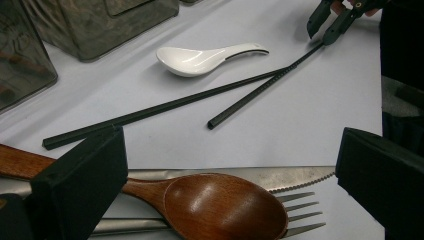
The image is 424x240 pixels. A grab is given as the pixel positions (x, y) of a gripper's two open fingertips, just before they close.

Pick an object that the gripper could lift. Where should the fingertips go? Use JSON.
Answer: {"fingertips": [[206, 47], [227, 87]]}

